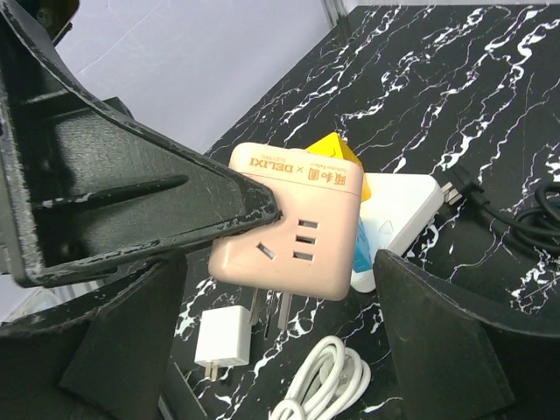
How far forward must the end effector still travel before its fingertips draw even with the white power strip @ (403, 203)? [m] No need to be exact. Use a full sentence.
The forward offset of the white power strip @ (403, 203) from the gripper's fingertips along the gripper's pointing direction is 0.15m.
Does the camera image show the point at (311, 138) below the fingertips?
No.
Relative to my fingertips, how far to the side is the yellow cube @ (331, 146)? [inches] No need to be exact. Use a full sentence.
The side-to-side move that centers the gripper on the yellow cube @ (331, 146) is 2in to the right.
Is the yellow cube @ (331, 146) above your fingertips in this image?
Yes.
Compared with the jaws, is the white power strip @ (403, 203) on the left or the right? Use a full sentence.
In this image, the white power strip @ (403, 203) sits on the gripper's right.
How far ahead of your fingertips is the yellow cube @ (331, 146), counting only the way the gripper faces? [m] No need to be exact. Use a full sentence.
Measured along the approach axis, the fingertips are short of the yellow cube @ (331, 146) by 0.20m.
